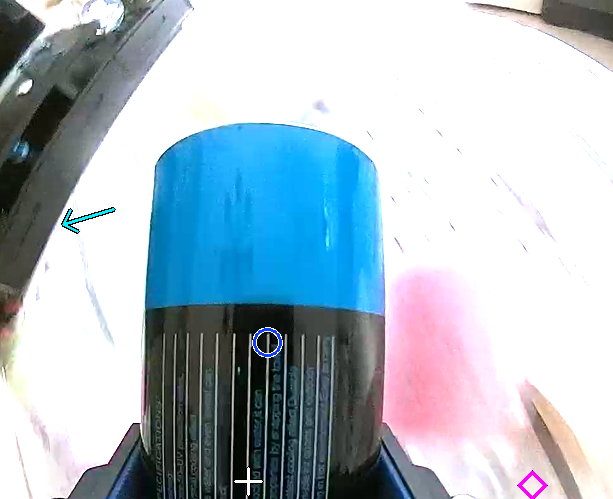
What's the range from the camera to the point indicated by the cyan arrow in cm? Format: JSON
{"answer_cm": 27.8}

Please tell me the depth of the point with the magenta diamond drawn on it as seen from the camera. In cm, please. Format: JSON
{"answer_cm": 13.5}

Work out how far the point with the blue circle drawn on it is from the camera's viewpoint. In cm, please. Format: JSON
{"answer_cm": 7.8}

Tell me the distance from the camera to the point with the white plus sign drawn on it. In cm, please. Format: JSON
{"answer_cm": 7.0}

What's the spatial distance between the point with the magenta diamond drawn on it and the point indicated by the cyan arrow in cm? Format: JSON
{"answer_cm": 36.2}

